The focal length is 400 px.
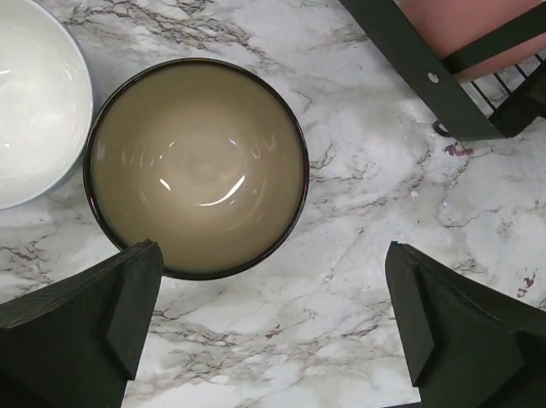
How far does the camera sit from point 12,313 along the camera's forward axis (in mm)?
83

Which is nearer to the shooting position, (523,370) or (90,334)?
(523,370)

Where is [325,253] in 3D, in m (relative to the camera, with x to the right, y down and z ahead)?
(0.040, 0.038, 0.308)

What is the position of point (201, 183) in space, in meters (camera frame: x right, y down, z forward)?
(-0.049, -0.014, 0.281)

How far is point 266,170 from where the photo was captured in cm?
26.3

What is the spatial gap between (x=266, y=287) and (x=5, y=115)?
0.208 metres

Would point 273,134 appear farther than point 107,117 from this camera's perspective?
Yes

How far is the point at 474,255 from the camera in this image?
323 mm

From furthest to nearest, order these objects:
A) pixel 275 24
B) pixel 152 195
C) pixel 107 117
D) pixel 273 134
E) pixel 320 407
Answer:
pixel 320 407 > pixel 275 24 > pixel 152 195 > pixel 273 134 > pixel 107 117

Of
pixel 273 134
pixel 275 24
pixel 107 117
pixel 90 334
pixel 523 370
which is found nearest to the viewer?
pixel 523 370

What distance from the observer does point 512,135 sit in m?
0.263

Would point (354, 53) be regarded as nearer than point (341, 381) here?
Yes

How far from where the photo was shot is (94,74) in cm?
27.7

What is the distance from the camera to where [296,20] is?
0.289m

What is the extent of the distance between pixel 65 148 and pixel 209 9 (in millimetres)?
136

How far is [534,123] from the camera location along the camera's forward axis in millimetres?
319

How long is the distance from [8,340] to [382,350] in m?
0.299

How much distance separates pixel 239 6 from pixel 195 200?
14.1 centimetres

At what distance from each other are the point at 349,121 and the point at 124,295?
226 mm

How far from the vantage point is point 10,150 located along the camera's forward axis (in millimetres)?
260

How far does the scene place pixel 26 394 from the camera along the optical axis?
3.04 inches

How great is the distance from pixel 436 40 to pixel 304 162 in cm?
11.1

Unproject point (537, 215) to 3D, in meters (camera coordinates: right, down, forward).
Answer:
(0.223, 0.009, 0.327)
